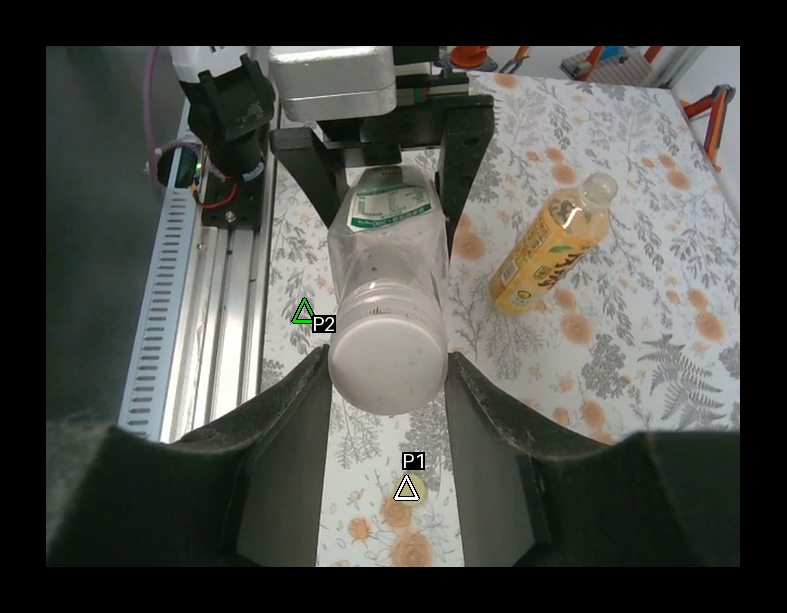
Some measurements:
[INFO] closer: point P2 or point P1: point P1
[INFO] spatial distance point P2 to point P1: 22.2 cm
